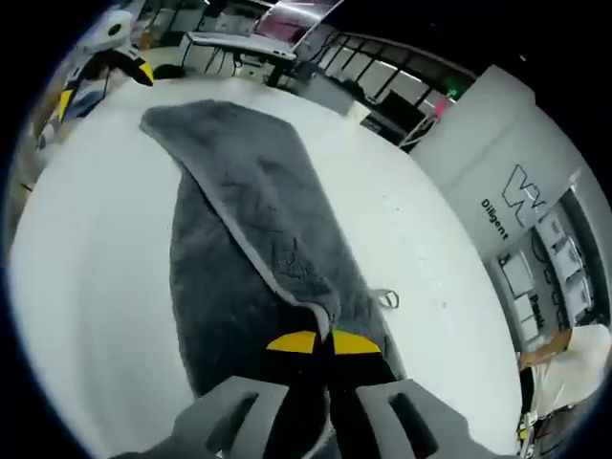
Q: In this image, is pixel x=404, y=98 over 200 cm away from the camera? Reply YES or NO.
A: YES
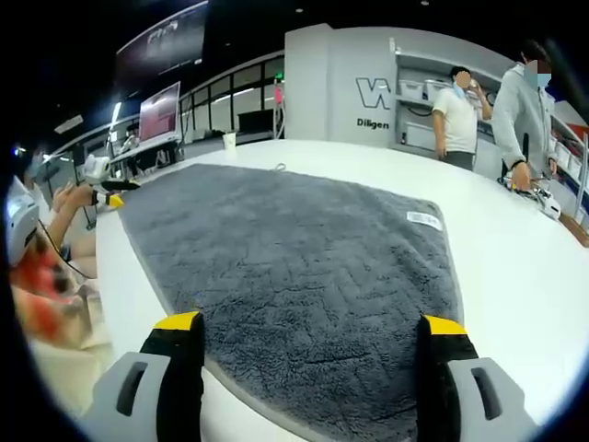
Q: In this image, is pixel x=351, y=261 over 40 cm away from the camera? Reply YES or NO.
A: NO
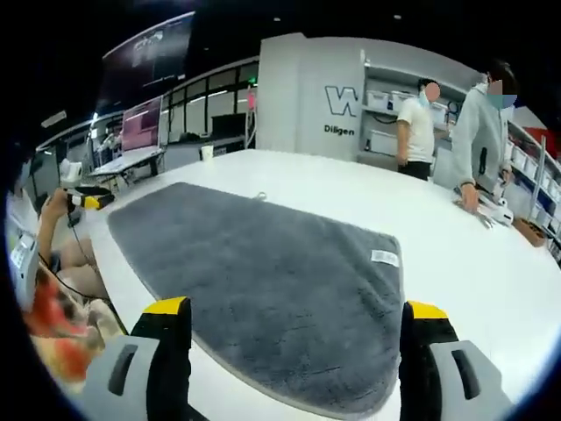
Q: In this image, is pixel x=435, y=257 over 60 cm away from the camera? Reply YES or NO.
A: NO
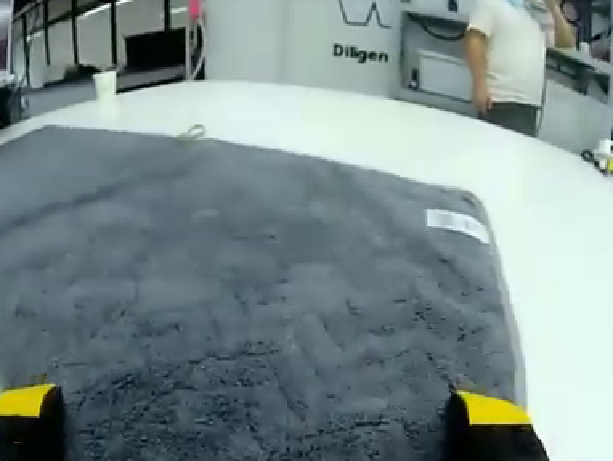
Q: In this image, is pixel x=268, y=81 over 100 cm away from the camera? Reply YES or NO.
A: YES
